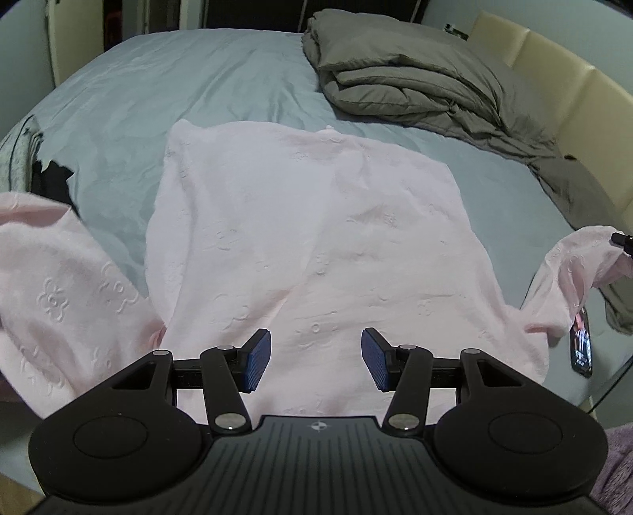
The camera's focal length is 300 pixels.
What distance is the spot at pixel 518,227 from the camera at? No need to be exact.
The camera is 52 cm from the spot at pixel 518,227.
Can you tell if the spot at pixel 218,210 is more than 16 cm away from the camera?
yes
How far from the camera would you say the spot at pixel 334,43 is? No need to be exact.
64 cm, roughly.
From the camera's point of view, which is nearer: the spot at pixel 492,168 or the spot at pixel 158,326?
It looks like the spot at pixel 158,326 is nearer.
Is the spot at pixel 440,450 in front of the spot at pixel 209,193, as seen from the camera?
yes
